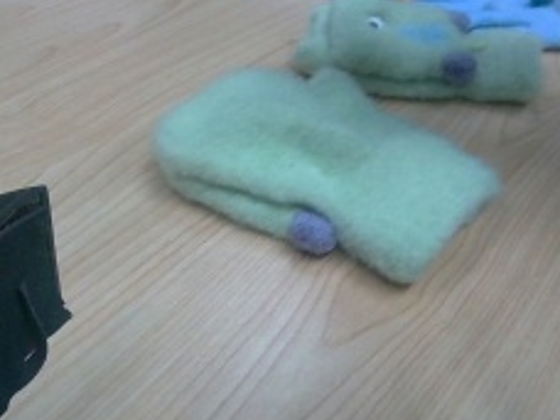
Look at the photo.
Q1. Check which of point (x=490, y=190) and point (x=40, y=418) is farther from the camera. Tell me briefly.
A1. point (x=490, y=190)

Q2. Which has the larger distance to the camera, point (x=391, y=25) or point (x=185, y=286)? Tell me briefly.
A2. Probably point (x=391, y=25).

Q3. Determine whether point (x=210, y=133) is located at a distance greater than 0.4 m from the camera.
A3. Nope

